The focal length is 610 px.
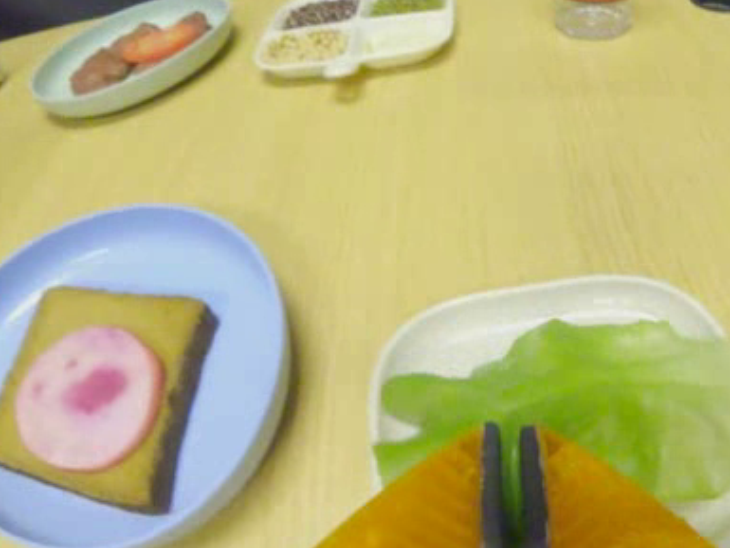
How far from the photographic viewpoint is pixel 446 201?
332 millimetres

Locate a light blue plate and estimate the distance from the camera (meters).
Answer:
(243, 281), 0.291 meters

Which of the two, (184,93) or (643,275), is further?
(184,93)

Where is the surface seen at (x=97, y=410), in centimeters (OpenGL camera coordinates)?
(-11.8, -7.1, -23.9)

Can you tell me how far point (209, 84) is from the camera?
48.4 cm

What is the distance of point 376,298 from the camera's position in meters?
0.29

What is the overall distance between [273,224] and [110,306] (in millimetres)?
109

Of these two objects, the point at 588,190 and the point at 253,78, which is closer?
the point at 588,190

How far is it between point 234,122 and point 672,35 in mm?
358

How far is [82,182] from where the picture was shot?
0.41 meters

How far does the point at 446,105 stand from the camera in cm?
39.9

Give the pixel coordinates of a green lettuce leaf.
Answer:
(613,401)

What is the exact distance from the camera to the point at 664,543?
0.09 metres

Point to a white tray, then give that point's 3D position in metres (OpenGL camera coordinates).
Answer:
[490,325], at (0.053, -0.026, -0.262)

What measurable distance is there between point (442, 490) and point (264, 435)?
12.2 centimetres

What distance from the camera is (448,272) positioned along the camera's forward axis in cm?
29.4

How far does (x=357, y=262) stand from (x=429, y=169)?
8.8 centimetres

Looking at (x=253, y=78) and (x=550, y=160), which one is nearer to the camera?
(x=550, y=160)

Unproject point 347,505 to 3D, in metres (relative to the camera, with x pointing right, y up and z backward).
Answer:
(-0.012, -0.102, -0.221)

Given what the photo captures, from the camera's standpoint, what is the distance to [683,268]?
0.26 m
